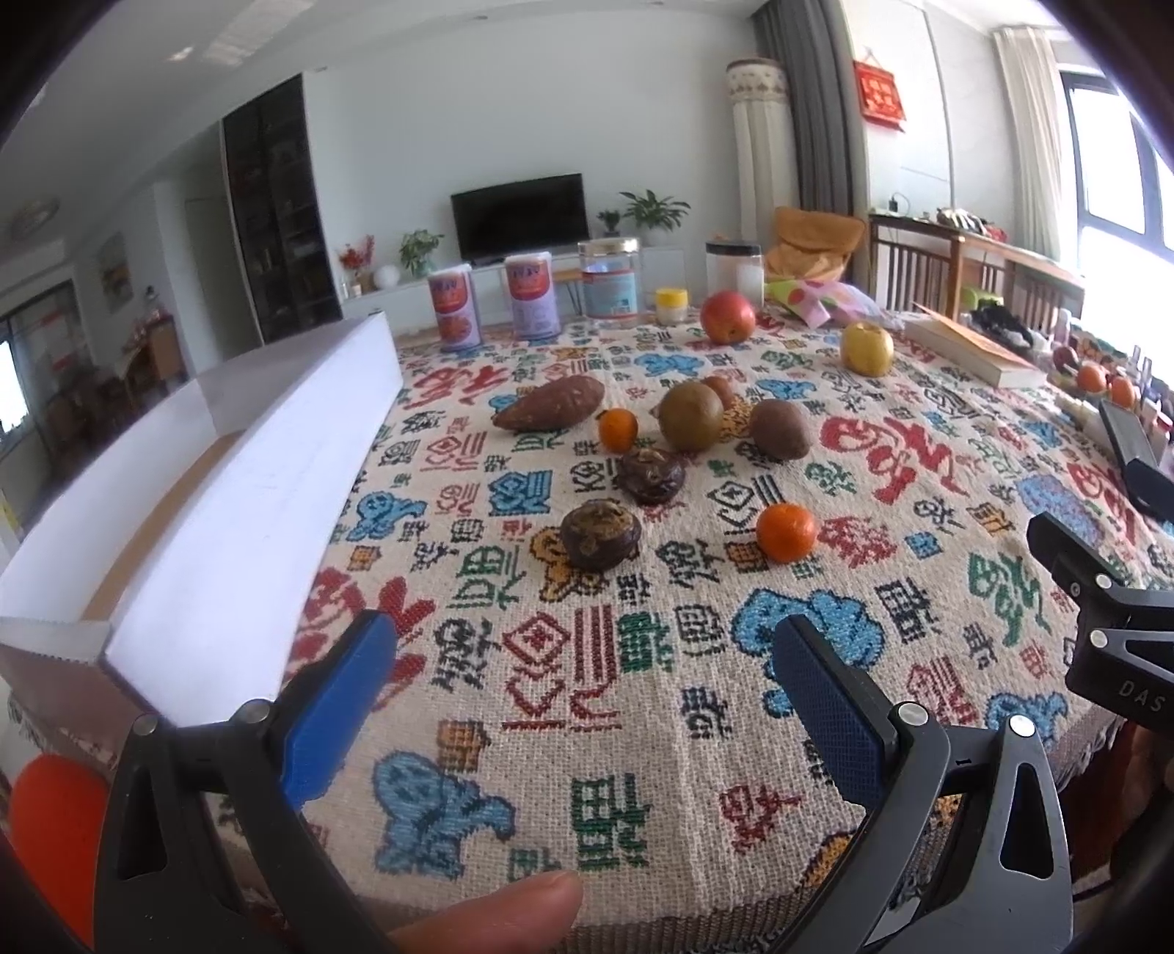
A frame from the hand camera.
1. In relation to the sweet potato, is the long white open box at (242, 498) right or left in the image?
Left
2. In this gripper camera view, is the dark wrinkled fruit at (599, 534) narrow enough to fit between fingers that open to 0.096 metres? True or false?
True
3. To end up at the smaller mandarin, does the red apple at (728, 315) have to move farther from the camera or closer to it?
Closer
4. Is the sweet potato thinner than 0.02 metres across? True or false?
False
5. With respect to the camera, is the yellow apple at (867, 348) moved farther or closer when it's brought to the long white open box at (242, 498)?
Closer
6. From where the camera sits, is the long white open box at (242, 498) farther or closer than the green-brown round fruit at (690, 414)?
Closer
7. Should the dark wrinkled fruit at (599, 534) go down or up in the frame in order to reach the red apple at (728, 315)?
Up
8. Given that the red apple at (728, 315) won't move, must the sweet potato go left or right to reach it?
Right
